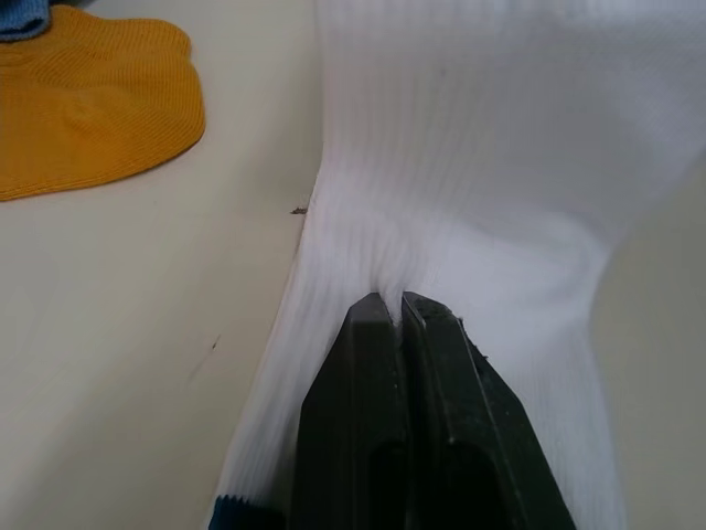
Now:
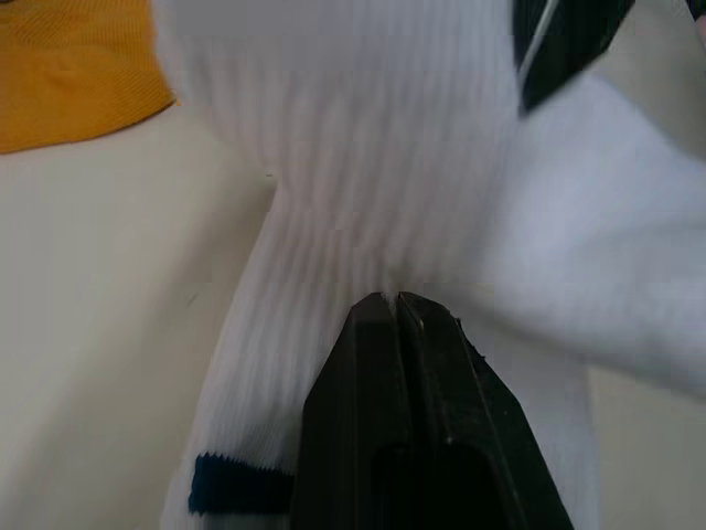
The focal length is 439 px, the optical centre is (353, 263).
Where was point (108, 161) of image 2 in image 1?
[118, 211]
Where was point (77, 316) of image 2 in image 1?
[68, 395]
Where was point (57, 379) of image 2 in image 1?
[36, 474]
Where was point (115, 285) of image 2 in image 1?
[112, 358]
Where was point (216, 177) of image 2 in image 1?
[232, 234]
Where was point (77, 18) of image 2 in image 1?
[100, 56]
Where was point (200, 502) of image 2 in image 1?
moved
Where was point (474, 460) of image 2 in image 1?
on the gripper
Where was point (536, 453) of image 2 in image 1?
on the gripper
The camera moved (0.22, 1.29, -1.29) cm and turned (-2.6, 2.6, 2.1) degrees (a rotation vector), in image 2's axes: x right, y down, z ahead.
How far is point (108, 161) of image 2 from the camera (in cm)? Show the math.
In image 1: (118, 211)
Lens distortion: small
With the camera's turn undone = (118, 211) rotated by (2.6, -2.6, -2.1) degrees = (88, 198)
Shift in y = 198 - 161 = 37 px
Pixels from centre = 198 - 263 = -65 px
Depth = (focal length * move down - pixels from centre * move ahead) / shift = (439 * 1.29 - (-65) * (-1.29)) / 37 = (566.31 - 83.85) / 37 = 482.46 / 37 = 13.0 cm
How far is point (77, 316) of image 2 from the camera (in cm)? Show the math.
In image 1: (68, 395)
Lens distortion: small
With the camera's turn undone = (68, 395) rotated by (2.6, -2.6, -2.1) degrees = (48, 388)
Shift in y = 388 - 316 = 72 px
Pixels from centre = 388 - 263 = 125 px
Depth = (focal length * move down - pixels from centre * move ahead) / shift = (439 * 1.29 - 125 * (-1.29)) / 72 = (566.31 - (-161.25)) / 72 = 727.56 / 72 = 10.1 cm
